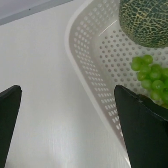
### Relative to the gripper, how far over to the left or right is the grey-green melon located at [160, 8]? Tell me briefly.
Around 12 cm to the right.

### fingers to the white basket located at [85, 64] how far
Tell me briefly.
roughly 17 cm

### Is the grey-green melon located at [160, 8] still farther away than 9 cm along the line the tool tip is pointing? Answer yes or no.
yes

